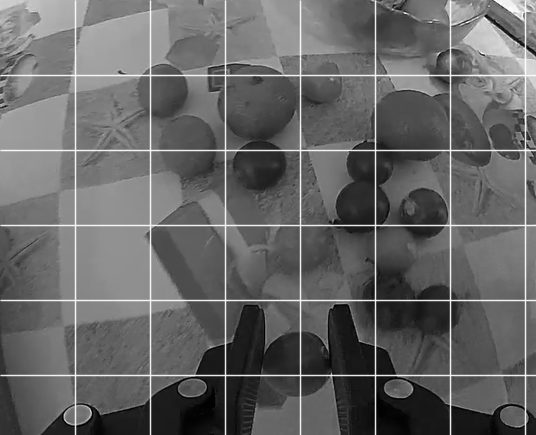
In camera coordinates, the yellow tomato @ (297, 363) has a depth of 4 inches.
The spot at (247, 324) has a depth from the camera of 4 inches.
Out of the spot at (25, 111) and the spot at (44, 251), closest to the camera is the spot at (44, 251).
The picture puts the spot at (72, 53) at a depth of 8 inches.
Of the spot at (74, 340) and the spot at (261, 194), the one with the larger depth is the spot at (261, 194).
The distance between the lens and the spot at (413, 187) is 7 inches.
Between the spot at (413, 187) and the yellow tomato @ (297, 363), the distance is 4 inches.
